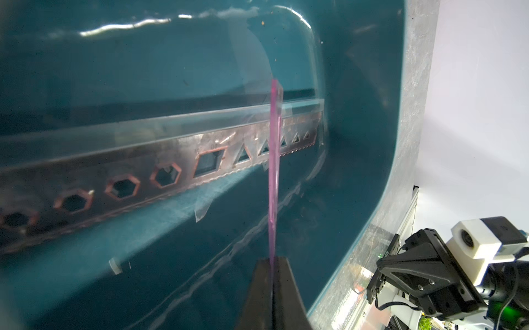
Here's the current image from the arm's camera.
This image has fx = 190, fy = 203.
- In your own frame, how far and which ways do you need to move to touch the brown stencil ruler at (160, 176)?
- 5.5 centimeters to the left, 3.8 centimeters up and 2.1 centimeters forward, relative to the hand.
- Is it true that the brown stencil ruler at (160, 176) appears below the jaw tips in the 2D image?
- No.
